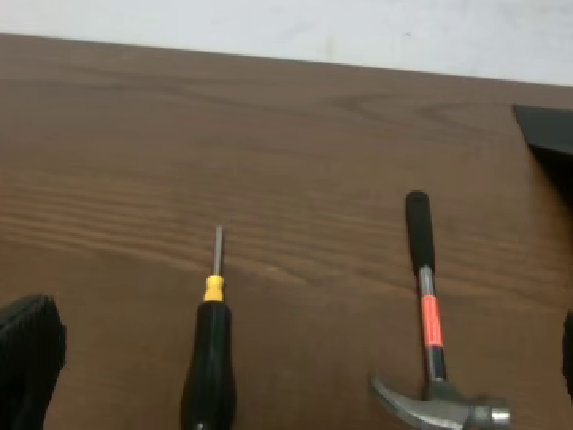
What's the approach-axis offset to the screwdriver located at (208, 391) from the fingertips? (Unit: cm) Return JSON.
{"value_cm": 10}
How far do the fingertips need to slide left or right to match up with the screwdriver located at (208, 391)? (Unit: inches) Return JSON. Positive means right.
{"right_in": -2}
